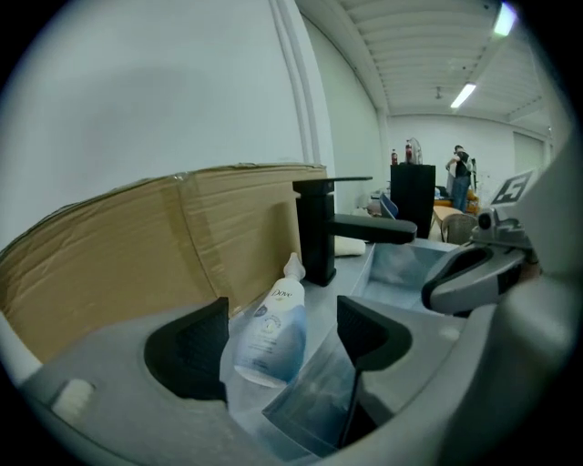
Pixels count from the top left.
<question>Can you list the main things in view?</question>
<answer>Gripper, bottle, cardboard, black faucet, sink, person, ceiling lights</answer>
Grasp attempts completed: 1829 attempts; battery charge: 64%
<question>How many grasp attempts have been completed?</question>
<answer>1829 attempts</answer>
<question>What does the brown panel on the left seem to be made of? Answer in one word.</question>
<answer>Cardboard</answer>
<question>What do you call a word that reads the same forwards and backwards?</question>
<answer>A palindrome</answer>
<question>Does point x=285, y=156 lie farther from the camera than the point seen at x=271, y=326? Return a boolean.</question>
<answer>true</answer>
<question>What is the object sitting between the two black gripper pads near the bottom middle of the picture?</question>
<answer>A light-coloured plastic bottle</answer>
